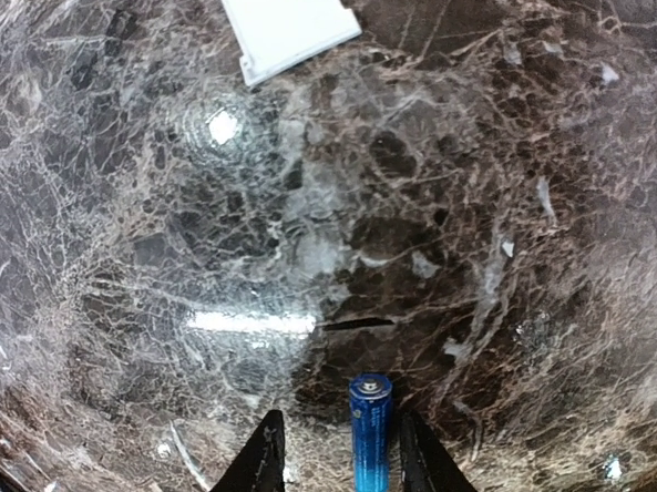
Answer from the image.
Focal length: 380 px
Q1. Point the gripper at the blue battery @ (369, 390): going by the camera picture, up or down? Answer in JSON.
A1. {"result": "up"}

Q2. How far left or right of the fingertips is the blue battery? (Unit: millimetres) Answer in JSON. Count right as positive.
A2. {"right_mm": 7}

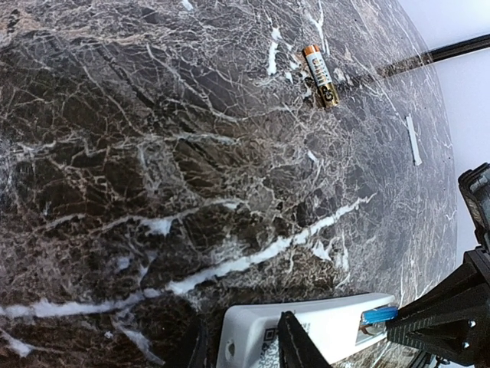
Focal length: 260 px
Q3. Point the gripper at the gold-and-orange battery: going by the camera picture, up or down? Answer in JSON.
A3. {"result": "up"}

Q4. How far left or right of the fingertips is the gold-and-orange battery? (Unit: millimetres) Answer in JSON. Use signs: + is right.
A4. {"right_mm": 45}

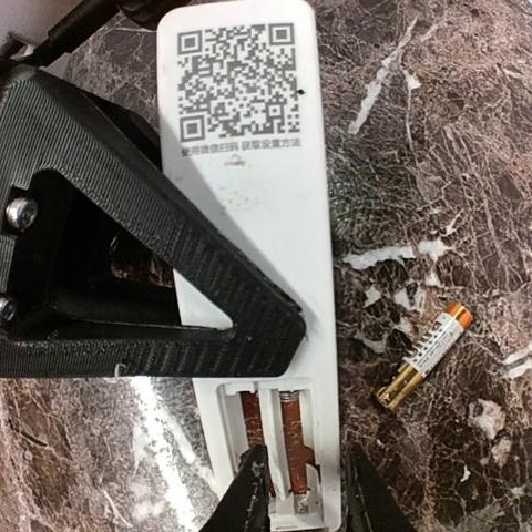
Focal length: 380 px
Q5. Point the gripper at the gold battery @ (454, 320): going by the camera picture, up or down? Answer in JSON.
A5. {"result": "up"}

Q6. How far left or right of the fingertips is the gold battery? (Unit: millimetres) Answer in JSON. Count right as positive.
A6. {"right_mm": 49}

